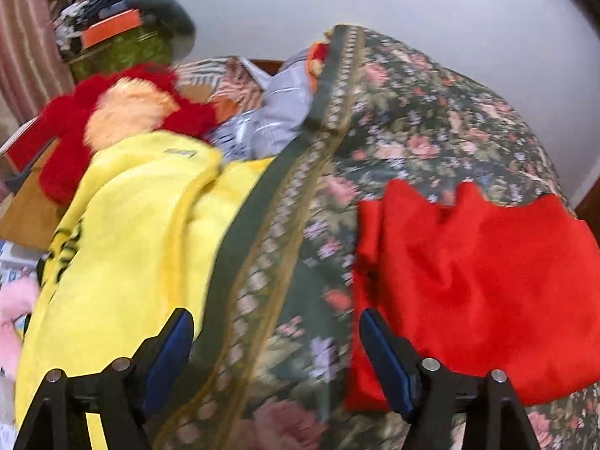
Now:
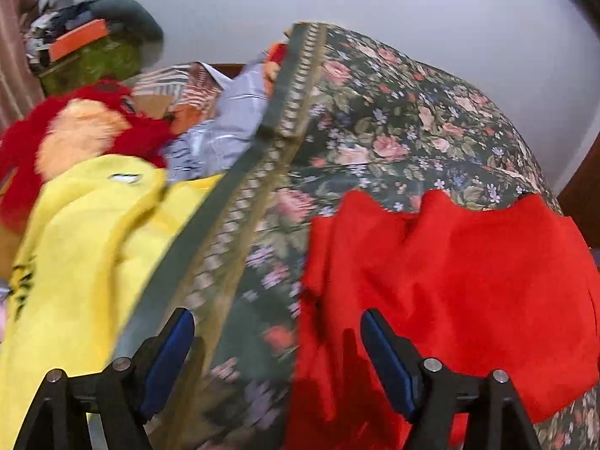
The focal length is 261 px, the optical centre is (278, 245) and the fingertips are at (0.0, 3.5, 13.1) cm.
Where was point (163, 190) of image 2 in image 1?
[219, 167]
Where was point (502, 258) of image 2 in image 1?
[524, 249]
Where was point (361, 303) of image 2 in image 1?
[407, 277]
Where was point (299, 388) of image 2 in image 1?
[357, 346]
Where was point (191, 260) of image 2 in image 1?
[259, 226]
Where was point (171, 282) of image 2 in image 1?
[246, 241]
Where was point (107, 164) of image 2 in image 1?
[159, 140]
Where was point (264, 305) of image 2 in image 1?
[322, 272]
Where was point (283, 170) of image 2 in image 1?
[328, 159]
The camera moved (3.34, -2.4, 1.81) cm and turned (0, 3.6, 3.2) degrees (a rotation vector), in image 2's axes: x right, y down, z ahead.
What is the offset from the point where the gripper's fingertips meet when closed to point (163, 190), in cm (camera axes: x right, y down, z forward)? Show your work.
In image 1: (219, 167)
Lens distortion: too large to triangulate
Estimated depth ~ 24.5 cm
Right of the camera ~ -11.8 cm
Down from the camera ~ -5.6 cm
Offset = (right, down, depth) - fingertips = (-11.8, -5.6, 24.5) - (0.0, 3.5, 13.1) = (-11.8, -9.1, 11.4) cm
Is that point where the fingertips would close? no
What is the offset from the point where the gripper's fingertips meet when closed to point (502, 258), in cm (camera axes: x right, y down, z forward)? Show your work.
In image 1: (524, 249)
Lens distortion: too large to triangulate
Estimated depth ~ 18.3 cm
Right of the camera ~ 21.7 cm
Down from the camera ~ 1.3 cm
Offset = (right, down, depth) - fingertips = (21.7, 1.3, 18.3) - (0.0, 3.5, 13.1) = (21.7, -2.2, 5.2) cm
Is that point where the fingertips would close? no
